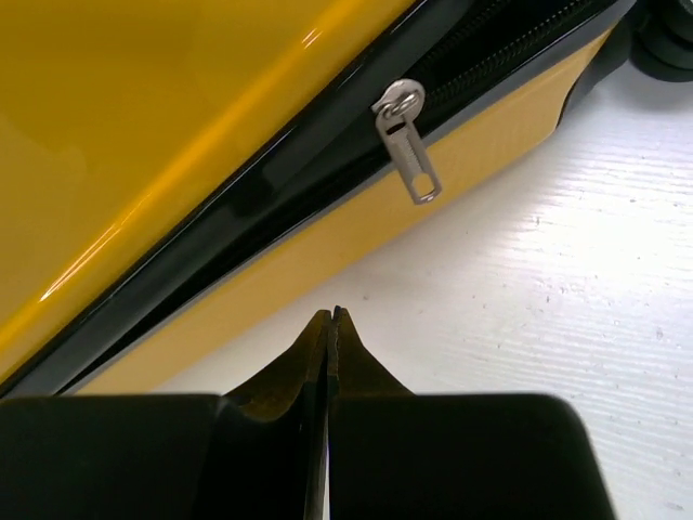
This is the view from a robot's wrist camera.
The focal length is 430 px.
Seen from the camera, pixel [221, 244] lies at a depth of 12 centimeters.
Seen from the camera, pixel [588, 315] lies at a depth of 21 centimeters.
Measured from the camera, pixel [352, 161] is 12 centimeters away.
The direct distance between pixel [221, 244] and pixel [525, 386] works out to 17 centimeters.
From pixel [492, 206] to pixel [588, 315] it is 7 centimeters.
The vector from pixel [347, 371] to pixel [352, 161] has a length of 6 centimeters.
